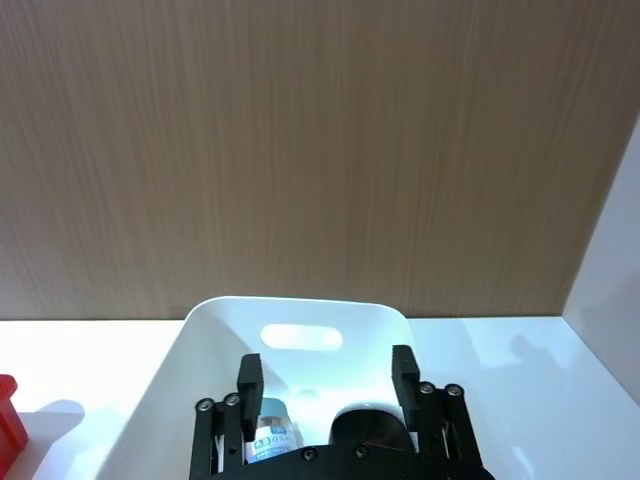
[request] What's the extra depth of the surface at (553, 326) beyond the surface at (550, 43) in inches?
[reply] About 5.8 inches.
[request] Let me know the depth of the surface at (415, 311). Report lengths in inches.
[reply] About 20.6 inches.
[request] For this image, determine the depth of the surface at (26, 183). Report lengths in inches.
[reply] About 16.9 inches.
